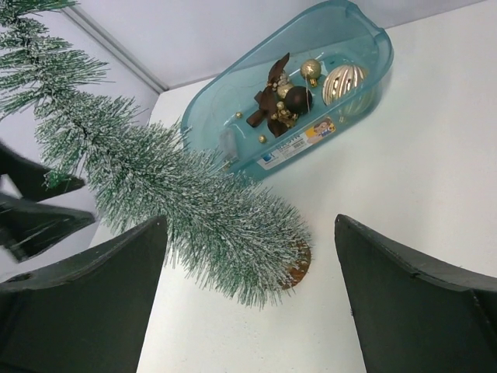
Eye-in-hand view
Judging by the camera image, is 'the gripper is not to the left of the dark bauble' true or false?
false

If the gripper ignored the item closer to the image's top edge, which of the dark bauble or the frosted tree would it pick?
the frosted tree

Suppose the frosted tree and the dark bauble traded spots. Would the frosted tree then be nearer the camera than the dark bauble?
no

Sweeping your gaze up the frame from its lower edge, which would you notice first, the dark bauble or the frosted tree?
the frosted tree

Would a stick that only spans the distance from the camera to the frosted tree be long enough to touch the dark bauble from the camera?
no

